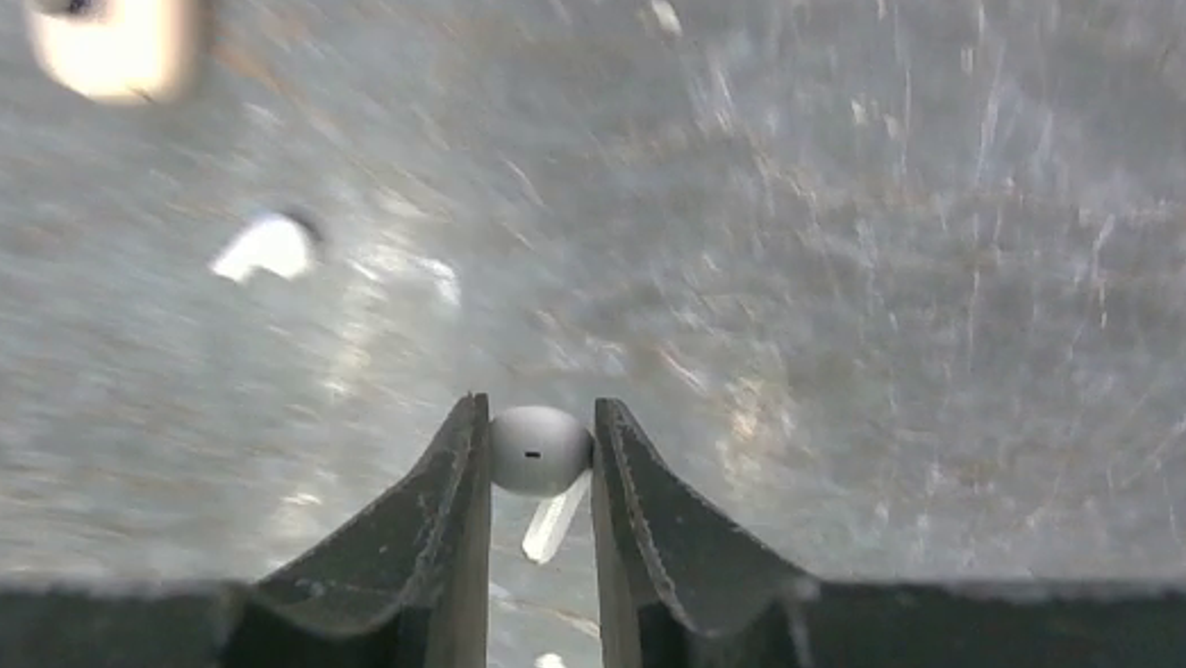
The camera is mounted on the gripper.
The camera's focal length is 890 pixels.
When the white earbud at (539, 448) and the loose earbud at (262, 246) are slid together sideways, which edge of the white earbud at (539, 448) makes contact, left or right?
Left
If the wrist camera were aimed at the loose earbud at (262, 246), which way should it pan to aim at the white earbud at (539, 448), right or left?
Right
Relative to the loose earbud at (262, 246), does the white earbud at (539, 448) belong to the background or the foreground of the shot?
The foreground
